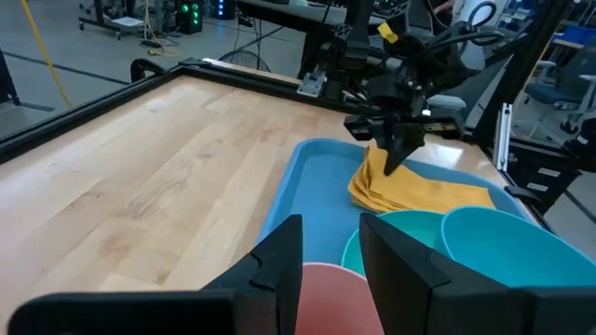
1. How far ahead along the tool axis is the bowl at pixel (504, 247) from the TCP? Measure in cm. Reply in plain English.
The forward distance from the fingertips along the gripper's axis to the bowl at pixel (504, 247) is 17.5 centimetres.
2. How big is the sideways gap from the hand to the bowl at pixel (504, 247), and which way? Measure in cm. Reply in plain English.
The lateral offset of the bowl at pixel (504, 247) from the gripper fingertips is 20.6 centimetres to the right.
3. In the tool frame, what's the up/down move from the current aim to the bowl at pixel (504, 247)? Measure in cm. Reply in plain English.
To bring the jaws onto the bowl at pixel (504, 247) vertically in the wrist view, the gripper should travel 12.9 centimetres down.
